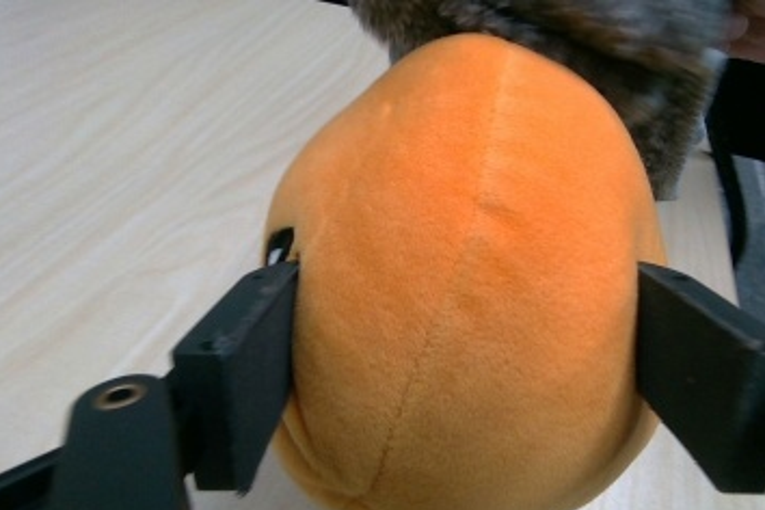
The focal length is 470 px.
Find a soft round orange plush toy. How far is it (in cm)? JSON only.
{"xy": [465, 204], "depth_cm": 7.5}
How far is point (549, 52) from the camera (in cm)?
12.9
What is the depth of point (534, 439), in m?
0.075
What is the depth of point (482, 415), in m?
0.073
